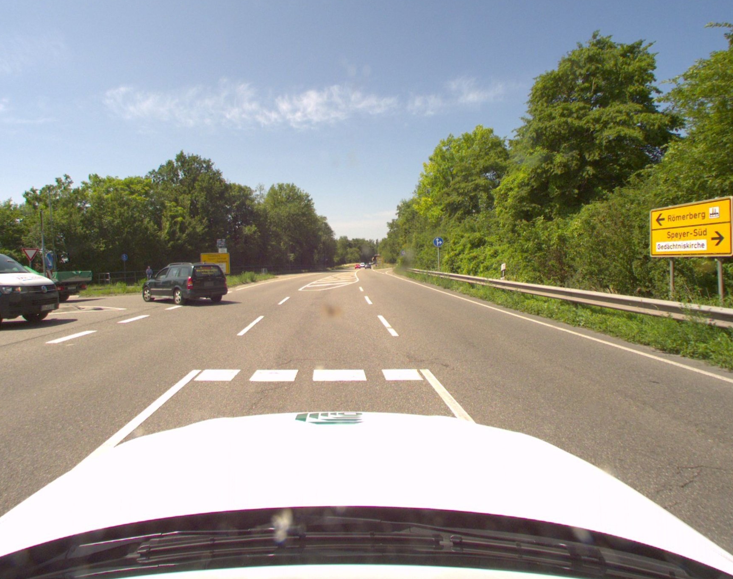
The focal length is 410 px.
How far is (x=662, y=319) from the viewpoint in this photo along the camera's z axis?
7.45 metres

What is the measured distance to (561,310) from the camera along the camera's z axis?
1055 cm

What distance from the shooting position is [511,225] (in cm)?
2110

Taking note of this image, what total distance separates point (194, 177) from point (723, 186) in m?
48.9

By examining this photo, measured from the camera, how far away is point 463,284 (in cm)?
1934

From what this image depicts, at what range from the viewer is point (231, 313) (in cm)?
1157

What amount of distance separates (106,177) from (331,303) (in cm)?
3800

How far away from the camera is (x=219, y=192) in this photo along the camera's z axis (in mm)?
48404

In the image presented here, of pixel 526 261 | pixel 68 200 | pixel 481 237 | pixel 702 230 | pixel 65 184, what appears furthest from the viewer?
pixel 65 184

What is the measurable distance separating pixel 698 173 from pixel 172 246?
136 ft

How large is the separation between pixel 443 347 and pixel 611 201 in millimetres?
11227

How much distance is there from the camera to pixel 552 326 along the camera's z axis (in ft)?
30.8

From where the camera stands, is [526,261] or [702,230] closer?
[702,230]

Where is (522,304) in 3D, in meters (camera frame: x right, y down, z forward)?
(4.36, 0.38, 12.36)

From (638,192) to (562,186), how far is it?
15.2 feet

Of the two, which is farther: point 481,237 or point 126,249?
point 126,249

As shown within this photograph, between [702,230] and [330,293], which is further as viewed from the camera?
[330,293]

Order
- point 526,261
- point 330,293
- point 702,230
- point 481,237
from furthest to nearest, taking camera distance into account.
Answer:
point 481,237 > point 330,293 > point 526,261 > point 702,230

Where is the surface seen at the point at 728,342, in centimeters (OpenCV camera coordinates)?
(479, 68, 615)

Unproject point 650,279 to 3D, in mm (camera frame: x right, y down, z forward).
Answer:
(7327, -301, 11650)

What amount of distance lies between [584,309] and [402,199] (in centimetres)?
5067

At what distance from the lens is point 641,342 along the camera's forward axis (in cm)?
766

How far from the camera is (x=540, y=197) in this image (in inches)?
767
